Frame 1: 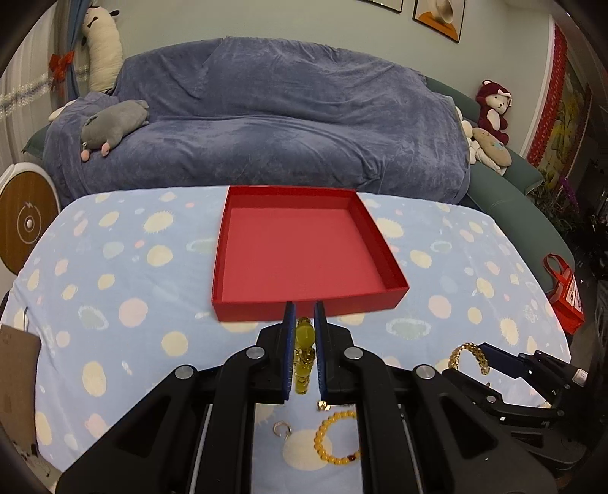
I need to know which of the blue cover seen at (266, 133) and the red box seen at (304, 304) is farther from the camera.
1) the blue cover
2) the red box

1

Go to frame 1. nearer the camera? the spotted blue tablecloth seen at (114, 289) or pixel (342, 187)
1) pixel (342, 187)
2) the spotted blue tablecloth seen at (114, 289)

2

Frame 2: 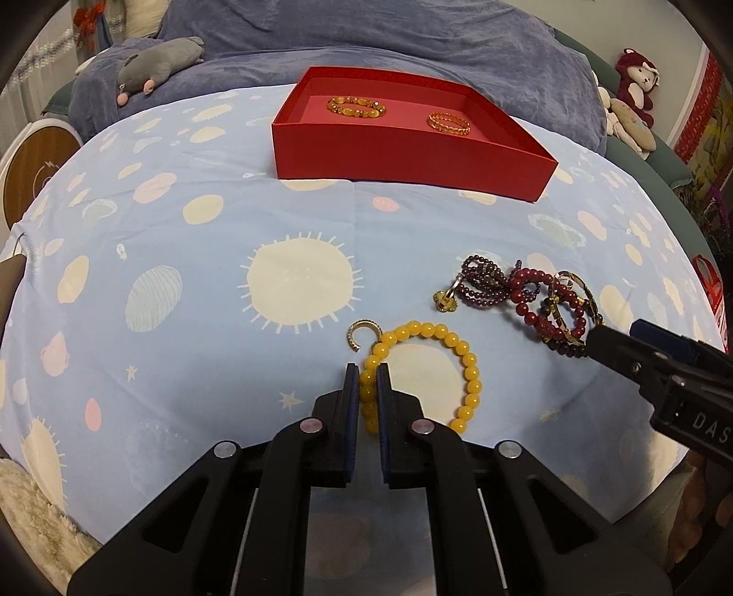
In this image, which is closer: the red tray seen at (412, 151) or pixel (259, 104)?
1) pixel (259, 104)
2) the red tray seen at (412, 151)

2

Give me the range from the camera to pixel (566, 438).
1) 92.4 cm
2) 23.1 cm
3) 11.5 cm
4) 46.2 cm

3

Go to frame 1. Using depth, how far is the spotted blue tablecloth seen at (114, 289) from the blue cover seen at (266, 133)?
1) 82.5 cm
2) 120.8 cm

1

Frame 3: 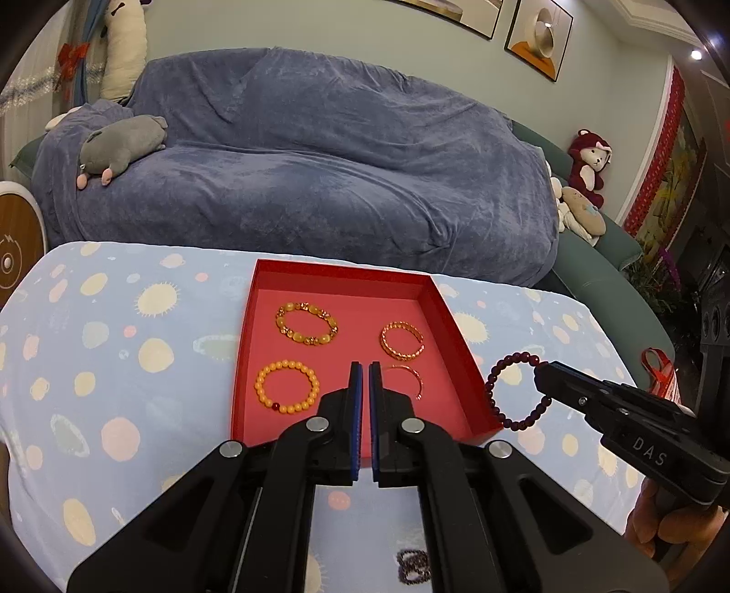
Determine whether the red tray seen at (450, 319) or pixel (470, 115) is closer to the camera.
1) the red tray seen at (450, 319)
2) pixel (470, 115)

1

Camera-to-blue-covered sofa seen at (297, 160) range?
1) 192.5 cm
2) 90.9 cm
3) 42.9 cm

2

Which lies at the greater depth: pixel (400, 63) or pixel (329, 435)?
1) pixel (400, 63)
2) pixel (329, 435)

1

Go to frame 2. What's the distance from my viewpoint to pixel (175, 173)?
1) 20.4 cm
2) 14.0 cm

1

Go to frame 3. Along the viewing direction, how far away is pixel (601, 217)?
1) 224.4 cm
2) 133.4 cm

2

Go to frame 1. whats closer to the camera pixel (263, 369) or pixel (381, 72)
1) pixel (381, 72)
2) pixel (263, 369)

2

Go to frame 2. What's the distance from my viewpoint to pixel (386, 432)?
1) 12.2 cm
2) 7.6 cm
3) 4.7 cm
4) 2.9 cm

2

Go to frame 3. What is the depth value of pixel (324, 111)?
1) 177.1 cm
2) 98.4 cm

2

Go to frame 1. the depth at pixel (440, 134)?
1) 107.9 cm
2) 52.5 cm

1

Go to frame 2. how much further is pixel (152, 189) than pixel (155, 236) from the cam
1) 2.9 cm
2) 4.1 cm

1

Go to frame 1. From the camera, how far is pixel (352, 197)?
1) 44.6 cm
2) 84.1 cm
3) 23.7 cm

1

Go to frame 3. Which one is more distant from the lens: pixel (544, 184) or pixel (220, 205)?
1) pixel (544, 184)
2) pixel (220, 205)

1

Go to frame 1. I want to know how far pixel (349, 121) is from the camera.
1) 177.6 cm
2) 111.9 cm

2

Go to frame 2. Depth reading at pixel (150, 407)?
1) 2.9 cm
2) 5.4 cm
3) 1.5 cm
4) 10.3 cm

4

